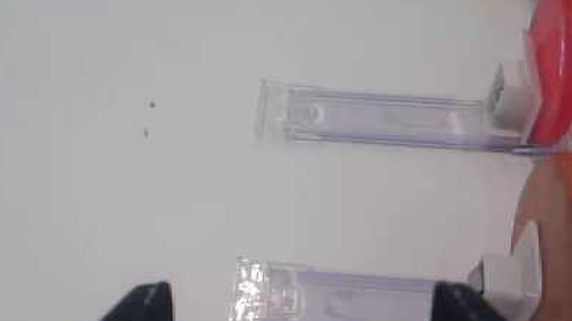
Operator: Where does the wider slice at (x=566, y=196) sit laterally compared with the fingertips? Measure in cm.
Robot: 10.0 cm to the right
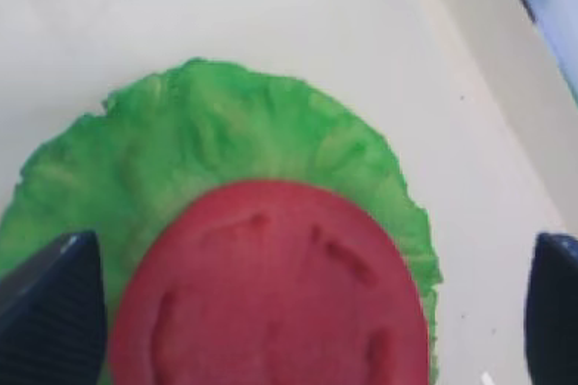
Operator: Where does the tomato slice sit laterally compared with the fingertips? Measure in cm.
Robot: 1.0 cm to the left
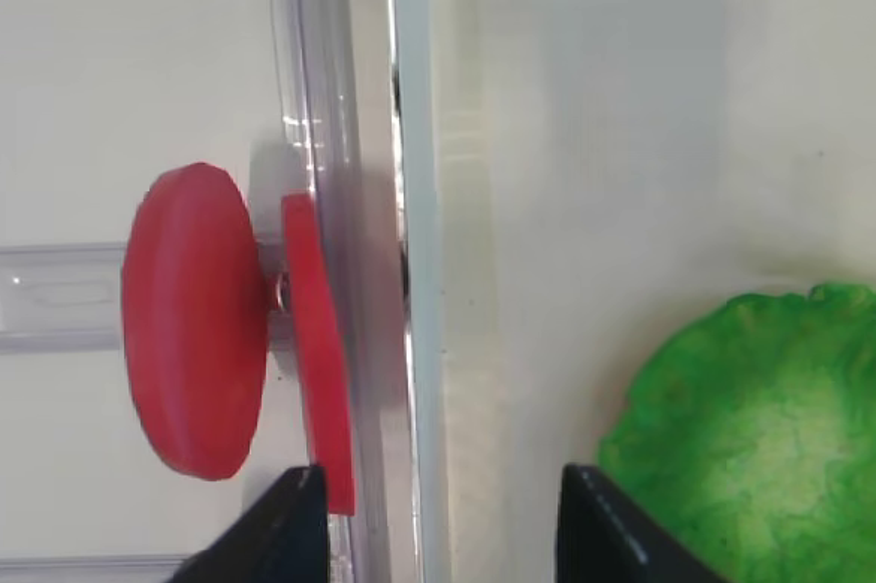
Operator: Where does the lettuce sit laterally compared with the fingertips? Measure in cm.
Robot: 9.8 cm to the right
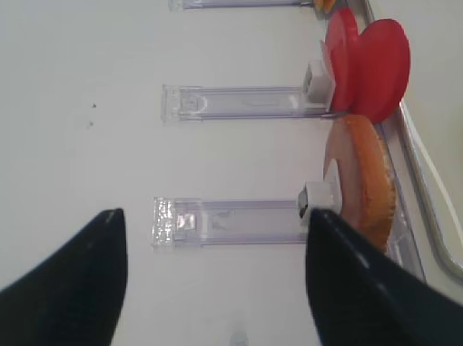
Operator: Where does the tomato slice at (x=342, y=26) sit laterally compared with the fingertips? Measure in cm.
Robot: 10.0 cm to the right
